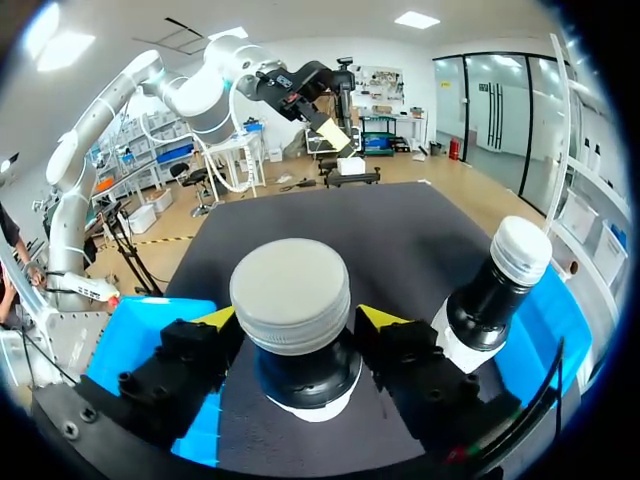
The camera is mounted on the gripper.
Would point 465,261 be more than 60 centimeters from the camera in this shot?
No

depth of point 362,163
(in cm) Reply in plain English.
Point 362,163 lies at roughly 228.2 centimeters from the camera.

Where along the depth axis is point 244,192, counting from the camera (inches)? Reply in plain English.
Relative to the camera, point 244,192 sits at a depth of 102.8 inches.

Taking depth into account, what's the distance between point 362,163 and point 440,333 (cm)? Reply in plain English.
The vector from point 362,163 to point 440,333 has a length of 239.8 centimeters.

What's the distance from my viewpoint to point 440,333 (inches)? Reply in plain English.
The estimated depth of point 440,333 from the camera is 4.5 inches.

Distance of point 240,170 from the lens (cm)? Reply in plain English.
The distance from the camera to point 240,170 is 305.8 centimeters.

